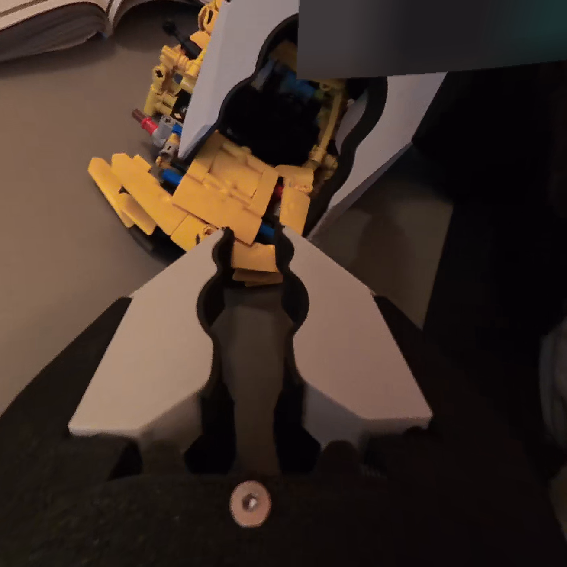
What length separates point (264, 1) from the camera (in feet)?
0.396

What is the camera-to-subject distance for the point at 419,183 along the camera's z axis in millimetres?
359

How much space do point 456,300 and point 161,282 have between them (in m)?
0.237

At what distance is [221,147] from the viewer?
160 mm

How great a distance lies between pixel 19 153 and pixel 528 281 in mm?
357

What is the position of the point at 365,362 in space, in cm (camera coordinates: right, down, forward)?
(1.7, 1.7, 7.9)

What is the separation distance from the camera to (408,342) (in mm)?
85

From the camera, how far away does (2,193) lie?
137 millimetres

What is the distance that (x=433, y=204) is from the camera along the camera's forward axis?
355mm

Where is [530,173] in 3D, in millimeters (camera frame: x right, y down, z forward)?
(197, -90, 290)

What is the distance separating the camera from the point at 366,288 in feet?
0.330

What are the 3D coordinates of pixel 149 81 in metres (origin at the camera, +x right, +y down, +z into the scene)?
(-0.087, -0.132, 0.211)

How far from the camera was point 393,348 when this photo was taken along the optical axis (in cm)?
8.3

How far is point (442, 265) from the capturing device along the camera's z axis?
0.305 metres

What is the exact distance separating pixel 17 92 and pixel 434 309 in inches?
11.35

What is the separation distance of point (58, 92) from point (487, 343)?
30.8cm

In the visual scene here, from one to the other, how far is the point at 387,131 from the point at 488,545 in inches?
5.49

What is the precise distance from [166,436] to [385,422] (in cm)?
4.1
